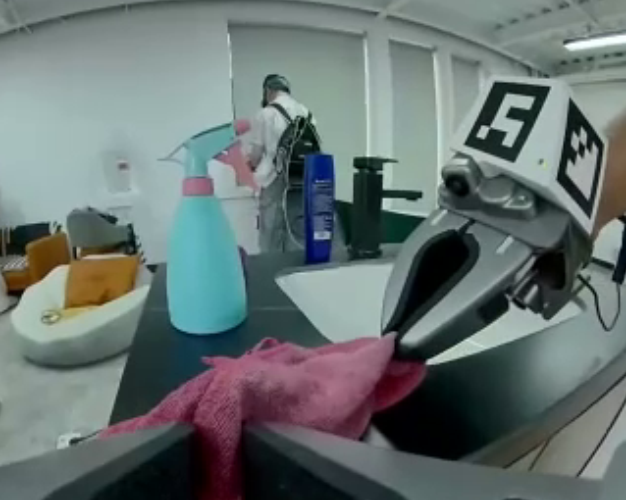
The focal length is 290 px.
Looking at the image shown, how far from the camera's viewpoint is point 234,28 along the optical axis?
2.754m

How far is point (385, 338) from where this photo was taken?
0.198 m

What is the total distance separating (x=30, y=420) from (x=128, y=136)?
103.85 inches

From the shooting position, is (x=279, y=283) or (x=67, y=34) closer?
(x=279, y=283)

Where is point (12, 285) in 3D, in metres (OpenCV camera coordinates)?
(-2.582, 0.273, 1.724)

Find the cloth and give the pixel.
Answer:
(279,383)

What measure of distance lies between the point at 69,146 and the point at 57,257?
1172mm

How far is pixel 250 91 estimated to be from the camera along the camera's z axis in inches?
117.11

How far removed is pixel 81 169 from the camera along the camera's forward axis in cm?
233.1

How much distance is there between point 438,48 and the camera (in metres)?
3.649

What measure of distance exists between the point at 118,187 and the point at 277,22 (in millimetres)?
2440

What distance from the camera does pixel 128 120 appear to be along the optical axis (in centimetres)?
244.3

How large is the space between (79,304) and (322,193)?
1.779 m

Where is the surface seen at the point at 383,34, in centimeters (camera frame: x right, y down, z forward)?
(97.6, -257.3, 330.3)

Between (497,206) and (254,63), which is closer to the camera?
(497,206)

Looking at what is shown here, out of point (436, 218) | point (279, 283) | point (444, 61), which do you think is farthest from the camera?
point (444, 61)

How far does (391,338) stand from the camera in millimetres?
197

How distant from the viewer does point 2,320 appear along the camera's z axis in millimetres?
1508
